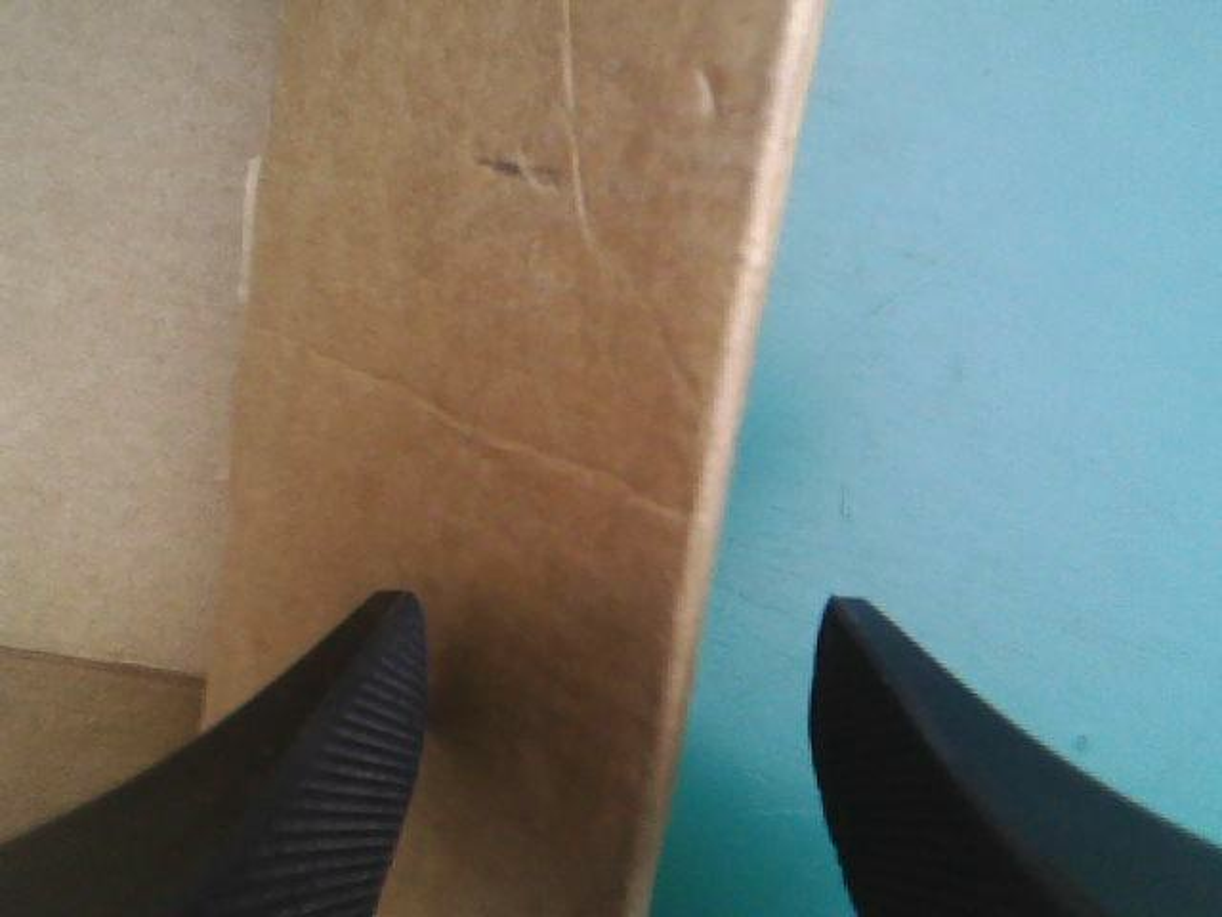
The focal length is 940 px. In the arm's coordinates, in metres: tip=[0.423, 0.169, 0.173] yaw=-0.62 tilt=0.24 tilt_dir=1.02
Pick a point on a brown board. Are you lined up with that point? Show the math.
Brown board: at (506, 405)
Where the gripper would land: (619, 662)
Error right in the image ≈ -0.016 m
Error up in the image ≈ 0.033 m
Image right, in the arm's axes = (cos(yaw), sin(yaw)) = (cos(-0.62), sin(-0.62)) = (0.814, -0.581)
Image up, in the arm's axes = (-sin(yaw), cos(yaw)) = (0.581, 0.814)
Move = error right × image right + error up × image up = -0.016 × (0.814, -0.581) + 0.033 × (0.581, 0.814) = (0.006, 0.036) m
New position = tip + move = (0.423, 0.169) + (0.006, 0.036) = (0.429, 0.205) m
Distance to move = √(0.006² + 0.036²) = 0.036 m
Lined up (within 0.02 m)? 0.036 ≥ 0.02, so no
